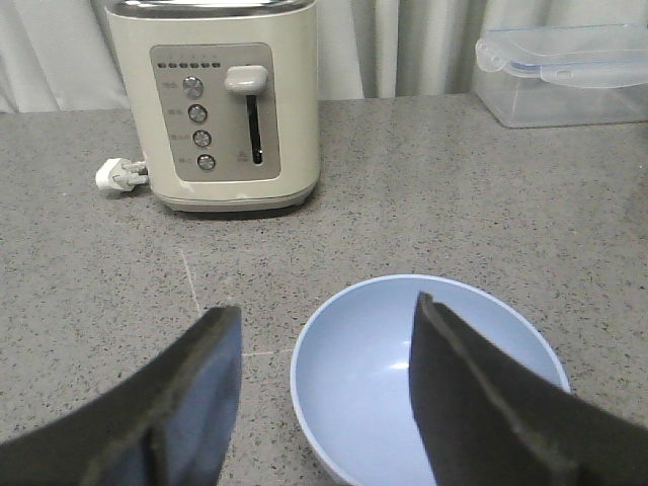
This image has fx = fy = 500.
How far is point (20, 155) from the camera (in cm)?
54.0
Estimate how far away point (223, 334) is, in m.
0.100
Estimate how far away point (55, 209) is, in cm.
45.6
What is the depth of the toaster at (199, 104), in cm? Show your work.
True span ~ 14.0 cm
Opposite edges: (132, 106), (317, 102)
Span in pixels = sqrt((317 - 132)**2 + (106 - 102)**2) = 185 px
Depth = focal length * true span / span in pixels = 500 * 14.0 / 185 = 37.8 cm
